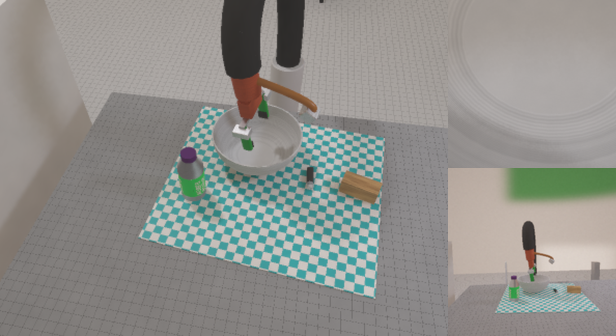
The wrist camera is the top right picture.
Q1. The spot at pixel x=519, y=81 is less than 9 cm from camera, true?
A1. No.

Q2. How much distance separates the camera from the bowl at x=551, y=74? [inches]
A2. Approximately 7.6 in.

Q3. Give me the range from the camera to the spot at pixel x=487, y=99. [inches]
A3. Approximately 8.1 in.

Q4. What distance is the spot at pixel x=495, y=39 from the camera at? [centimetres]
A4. Approximately 18.7 cm.

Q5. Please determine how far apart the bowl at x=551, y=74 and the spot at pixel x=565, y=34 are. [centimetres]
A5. Approximately 2.2 cm.

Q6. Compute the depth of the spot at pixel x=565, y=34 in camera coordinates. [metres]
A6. Approximately 0.181 m.

